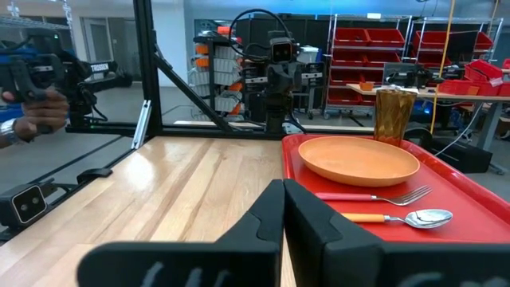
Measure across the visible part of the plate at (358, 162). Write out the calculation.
Physical size: about 23.1 cm
Edge pixels: (300, 153), (417, 170)
Size in pixels = sqrt((417 - 300)^2 + (170 - 153)^2) = 118 px
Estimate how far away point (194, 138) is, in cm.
75.4
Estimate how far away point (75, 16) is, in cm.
437.0
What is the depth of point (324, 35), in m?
3.853
